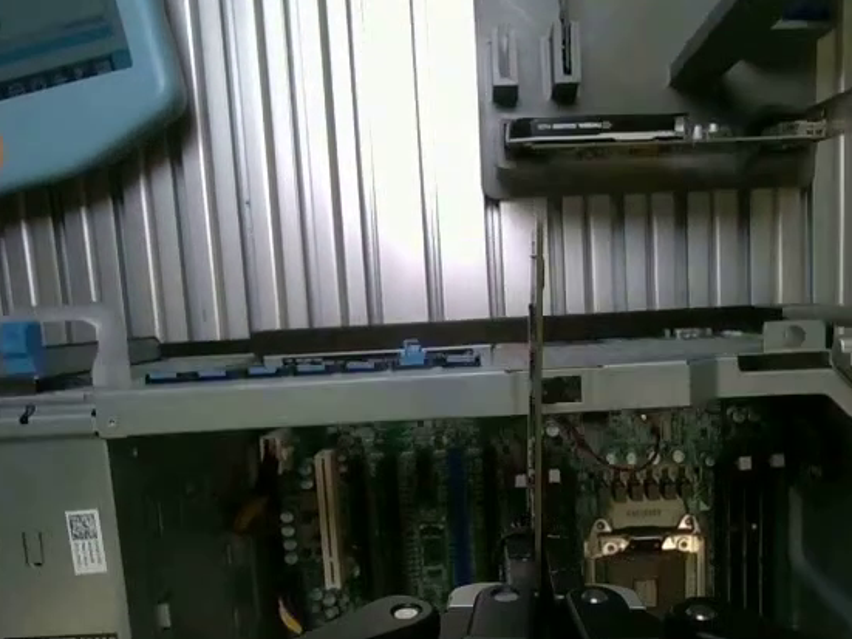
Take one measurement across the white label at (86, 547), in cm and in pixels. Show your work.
Actual size ≈ 2.5 cm
Edge pixels: (81, 511), (91, 573)
Apparent size = √((91 − 81)² + (573 − 511)²) = 63 px
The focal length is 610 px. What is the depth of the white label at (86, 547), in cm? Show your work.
Distance from the camera = focal length × actual size / apparent size = 610 × 2.5 / 63 = 24.2 cm
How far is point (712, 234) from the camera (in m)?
0.385
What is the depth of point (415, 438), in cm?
38.1
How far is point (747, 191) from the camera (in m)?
0.383
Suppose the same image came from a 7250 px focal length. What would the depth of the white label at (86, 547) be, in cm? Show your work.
Distance from the camera = focal length × actual size / apparent size = 7250 × 2.5 / 63 = 287.7 cm
